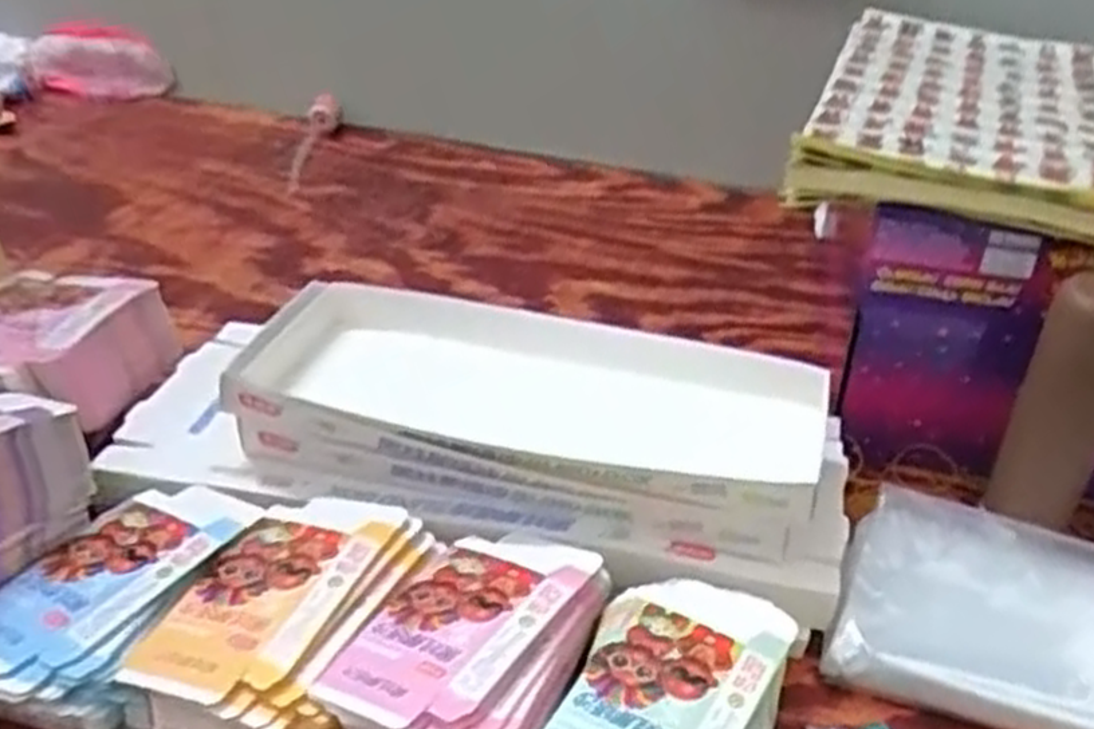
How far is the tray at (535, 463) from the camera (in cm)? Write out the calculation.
Opposite edges: (234, 358), (847, 541)
Actual span ~ 39.3 cm
Apparent span = sqrt((847 - 234)**2 + (541 - 358)**2) = 640 px
Focal length ~ 1060 px
Depth = focal length * actual span / apparent span = 1060 * 39.3 / 640 = 65.1 cm
